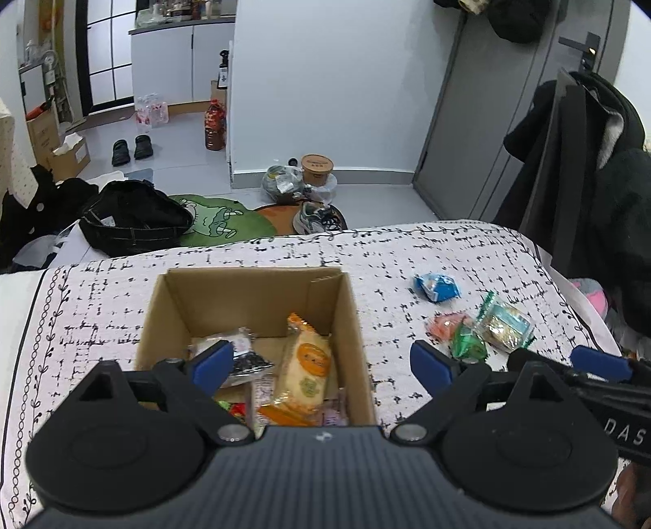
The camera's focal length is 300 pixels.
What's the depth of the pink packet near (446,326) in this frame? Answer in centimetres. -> 31.1 cm.
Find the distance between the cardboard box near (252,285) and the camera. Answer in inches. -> 9.8 in.
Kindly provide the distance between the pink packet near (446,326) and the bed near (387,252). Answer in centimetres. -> 14.1 cm.
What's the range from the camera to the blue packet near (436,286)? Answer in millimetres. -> 348 mm.
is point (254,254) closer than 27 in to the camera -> Yes.
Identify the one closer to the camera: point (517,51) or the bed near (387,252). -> The bed near (387,252).
